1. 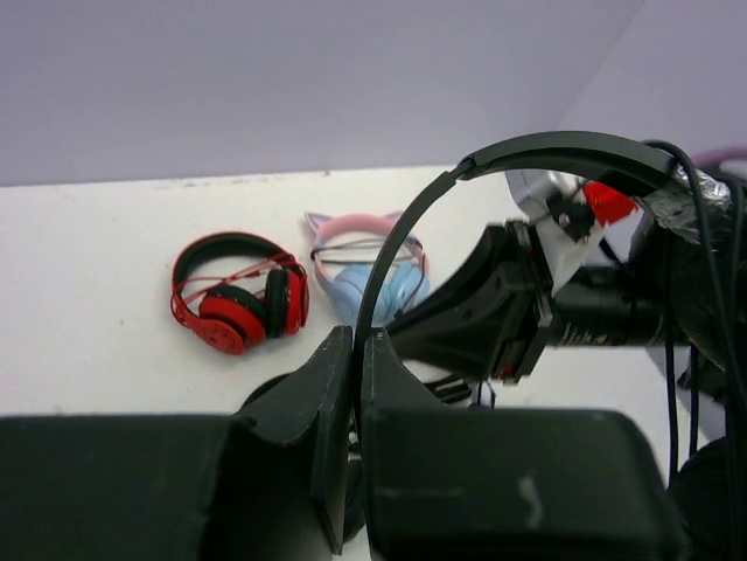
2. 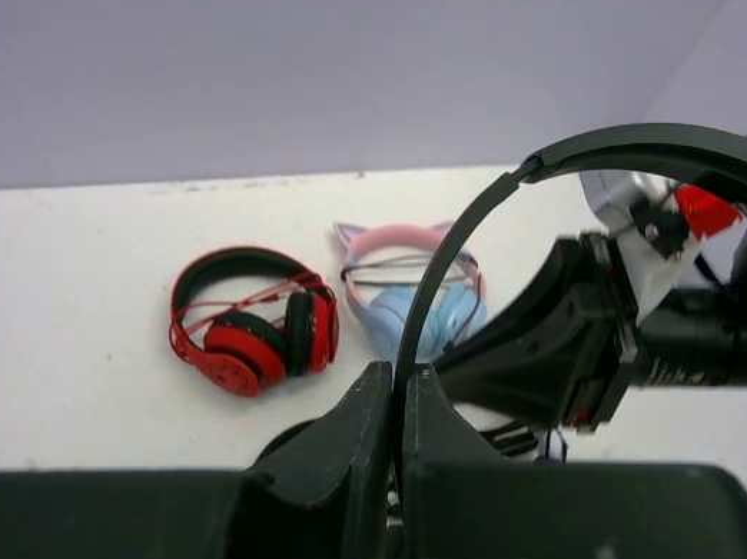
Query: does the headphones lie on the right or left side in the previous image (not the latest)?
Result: Left.
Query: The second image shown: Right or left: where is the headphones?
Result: Left.
